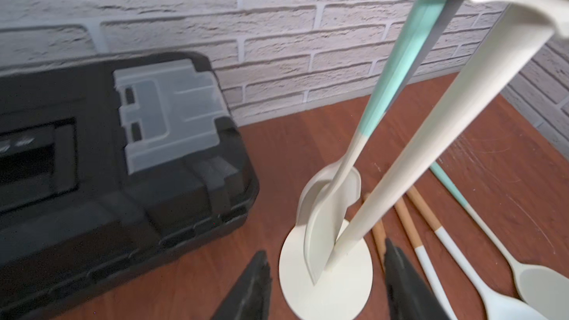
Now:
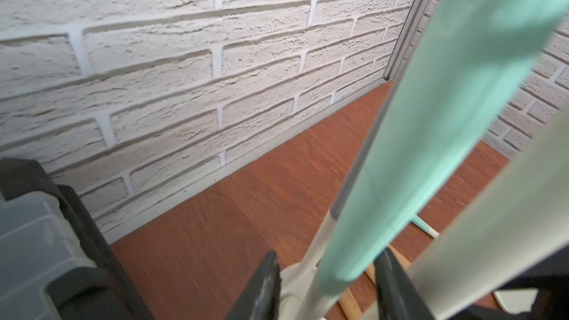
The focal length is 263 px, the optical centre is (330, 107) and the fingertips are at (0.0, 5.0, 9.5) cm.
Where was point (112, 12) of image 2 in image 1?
out of view
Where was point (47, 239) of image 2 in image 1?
[213, 98]
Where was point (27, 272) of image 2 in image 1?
[205, 110]
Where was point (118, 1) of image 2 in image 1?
out of view
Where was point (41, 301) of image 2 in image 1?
[212, 125]
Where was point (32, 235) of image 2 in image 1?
[207, 94]
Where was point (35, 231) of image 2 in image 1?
[208, 92]
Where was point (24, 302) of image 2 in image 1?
[205, 122]
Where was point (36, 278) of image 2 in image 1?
[209, 114]
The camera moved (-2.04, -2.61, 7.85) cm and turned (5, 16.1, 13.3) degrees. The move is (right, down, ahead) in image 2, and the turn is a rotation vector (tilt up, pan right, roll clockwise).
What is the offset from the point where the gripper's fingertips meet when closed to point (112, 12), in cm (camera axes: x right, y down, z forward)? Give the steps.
Match in image 1: out of view, so can't triangulate
Estimated depth ≈ 23.1 cm
Right of the camera ≈ -19.1 cm
Down from the camera ≈ -7.9 cm
From the fingertips = (right, down, depth) − fingertips = (-19.1, -7.9, 23.1) − (0.0, 5.0, 9.5) = (-19.1, -12.9, 13.6) cm
Is that point where the fingertips would close? no
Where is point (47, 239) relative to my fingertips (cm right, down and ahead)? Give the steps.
Match in image 1: (213, 98)
Lens distortion: small, but non-square pixels can throw off triangulation
Estimated depth ≈ 17.4 cm
Right of the camera ≈ -18.8 cm
Down from the camera ≈ 8.1 cm
From the fingertips = (right, down, depth) − fingertips = (-18.8, 8.1, 17.4) − (0.0, 5.0, 9.5) = (-18.8, 3.1, 7.9) cm
Is that point where the fingertips would close? no
